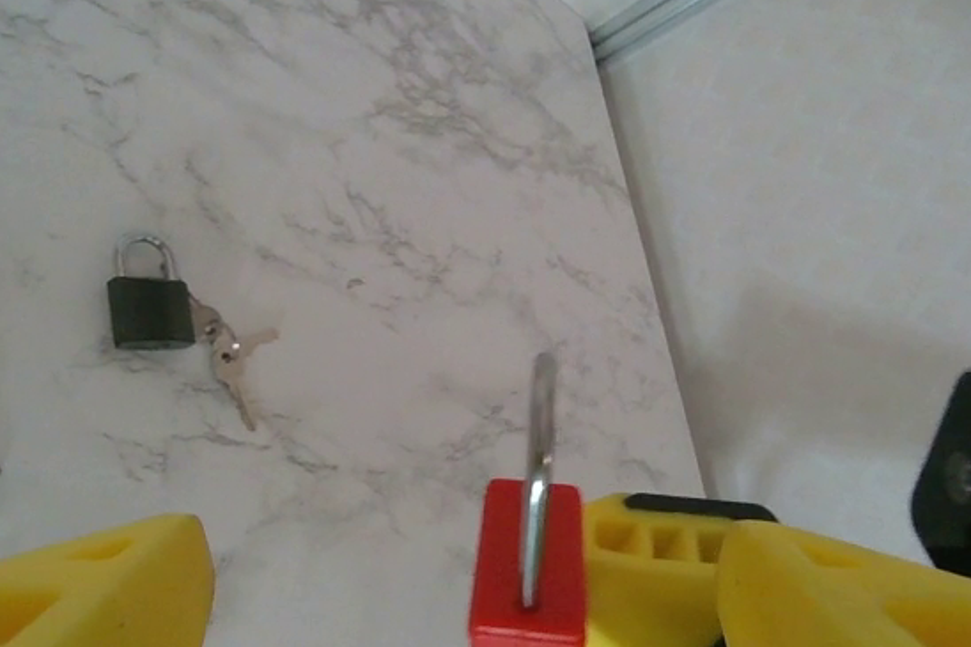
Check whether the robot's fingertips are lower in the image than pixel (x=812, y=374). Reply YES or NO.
YES.
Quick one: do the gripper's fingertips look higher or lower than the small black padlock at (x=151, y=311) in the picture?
Lower.
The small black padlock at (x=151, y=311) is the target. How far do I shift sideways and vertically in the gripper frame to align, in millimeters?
Left by 129 millimeters / down by 55 millimeters.
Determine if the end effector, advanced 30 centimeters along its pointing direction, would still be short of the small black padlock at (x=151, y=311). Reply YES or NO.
NO.
